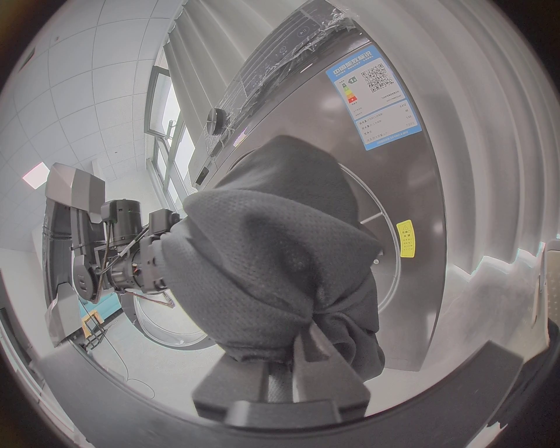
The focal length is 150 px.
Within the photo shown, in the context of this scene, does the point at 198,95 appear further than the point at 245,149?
Yes

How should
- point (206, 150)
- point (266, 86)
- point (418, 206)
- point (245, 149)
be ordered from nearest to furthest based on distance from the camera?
point (418, 206) → point (266, 86) → point (245, 149) → point (206, 150)

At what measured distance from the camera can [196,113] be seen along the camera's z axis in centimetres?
90.8

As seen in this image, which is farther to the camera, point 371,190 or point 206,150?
point 206,150

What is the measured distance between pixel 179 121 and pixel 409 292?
2.514 metres

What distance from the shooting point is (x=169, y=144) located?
2.032m

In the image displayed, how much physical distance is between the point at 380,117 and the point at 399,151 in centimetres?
4.1

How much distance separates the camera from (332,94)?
0.139 metres

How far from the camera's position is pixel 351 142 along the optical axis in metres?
0.155

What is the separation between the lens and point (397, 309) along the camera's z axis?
20.4 cm

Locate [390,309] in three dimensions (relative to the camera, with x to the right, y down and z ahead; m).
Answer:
(0.198, 0.154, 0.212)

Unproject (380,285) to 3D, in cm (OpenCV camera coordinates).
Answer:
(16.9, 10.5, 21.5)

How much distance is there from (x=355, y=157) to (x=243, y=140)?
196 millimetres

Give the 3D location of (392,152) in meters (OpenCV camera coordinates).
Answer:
(0.121, -0.077, 0.132)

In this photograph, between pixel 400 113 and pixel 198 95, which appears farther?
pixel 198 95

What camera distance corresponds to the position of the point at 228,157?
30.0 centimetres

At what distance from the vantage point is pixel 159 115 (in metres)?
1.736

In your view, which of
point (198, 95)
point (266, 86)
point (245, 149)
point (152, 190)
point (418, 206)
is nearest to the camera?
point (418, 206)

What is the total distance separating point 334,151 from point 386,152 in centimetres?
6.2

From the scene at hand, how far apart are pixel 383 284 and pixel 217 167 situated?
424 mm

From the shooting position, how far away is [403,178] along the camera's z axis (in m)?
0.136

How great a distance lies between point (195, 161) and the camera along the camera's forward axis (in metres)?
0.403

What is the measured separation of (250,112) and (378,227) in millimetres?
262
